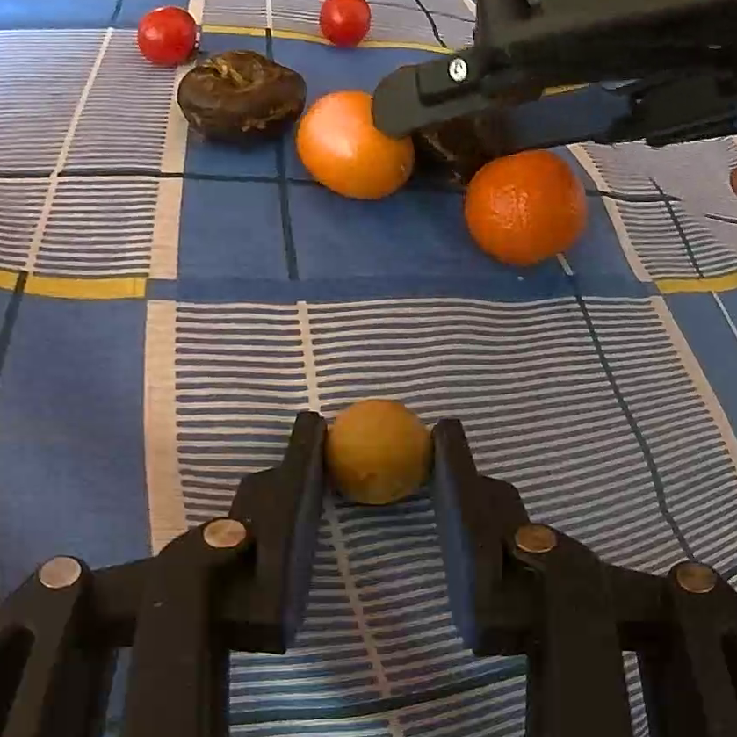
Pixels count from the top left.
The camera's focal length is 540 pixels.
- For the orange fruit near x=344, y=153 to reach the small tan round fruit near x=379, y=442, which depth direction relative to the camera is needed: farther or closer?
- Closer.
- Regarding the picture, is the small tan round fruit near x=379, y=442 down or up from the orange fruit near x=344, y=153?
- Down.
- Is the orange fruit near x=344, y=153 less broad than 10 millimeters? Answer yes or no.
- No.
